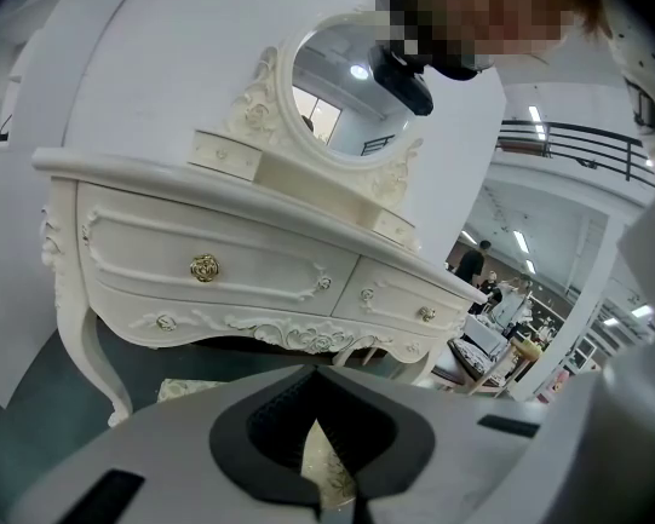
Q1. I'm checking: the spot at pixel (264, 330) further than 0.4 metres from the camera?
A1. No.

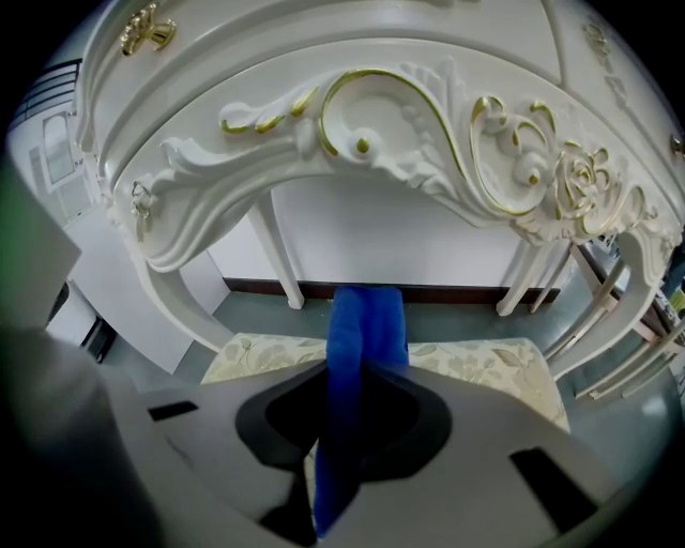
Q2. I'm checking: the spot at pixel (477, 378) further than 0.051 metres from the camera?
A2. Yes.

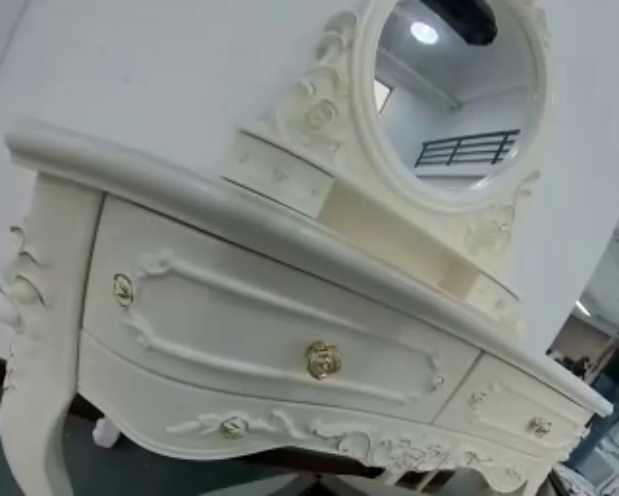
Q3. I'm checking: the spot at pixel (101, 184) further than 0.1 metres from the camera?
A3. Yes.

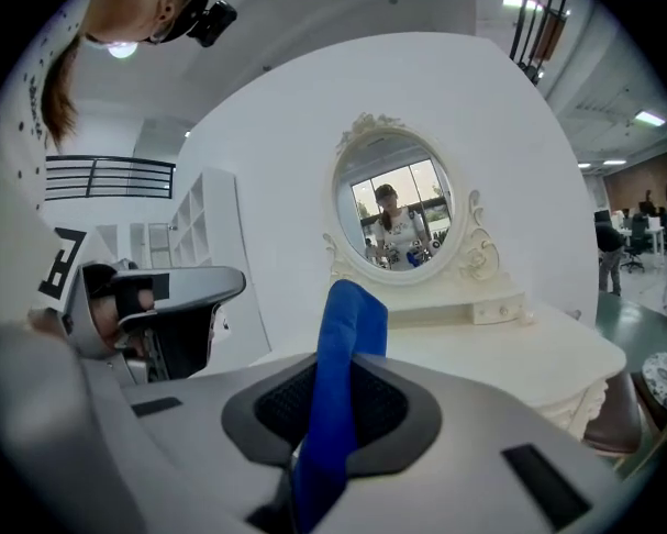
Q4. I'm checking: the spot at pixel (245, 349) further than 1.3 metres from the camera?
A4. No.

